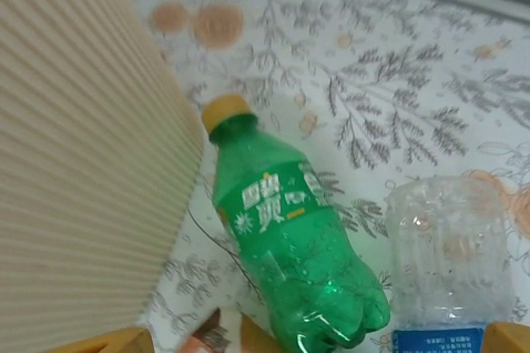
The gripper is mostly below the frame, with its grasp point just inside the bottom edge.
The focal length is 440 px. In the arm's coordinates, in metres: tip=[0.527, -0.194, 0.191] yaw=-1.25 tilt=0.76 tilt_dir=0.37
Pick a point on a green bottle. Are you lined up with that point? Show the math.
Green bottle: pixel (326, 300)
Spot straight below the gripper: (330, 337)
Offset right in the image ≈ -0.002 m
Offset up in the image ≈ 0.017 m
Image right, in the arm's axes = (cos(yaw), sin(yaw)) = (cos(-1.25), sin(-1.25)) = (0.315, -0.949)
Image up, in the arm's axes = (-sin(yaw), cos(yaw)) = (0.949, 0.315)
Move = offset right * image right + offset up * image up = -0.002 * (0.315, -0.949) + 0.017 * (0.949, 0.315) = (0.016, 0.007) m
Target = tip + move = (0.527, -0.194) + (0.016, 0.007) = (0.543, -0.187) m
Length of the move = sqrt(0.016^2 + 0.007^2) = 0.017 m
Lined up (within 0.02 m)? 0.017 < 0.02, so yes
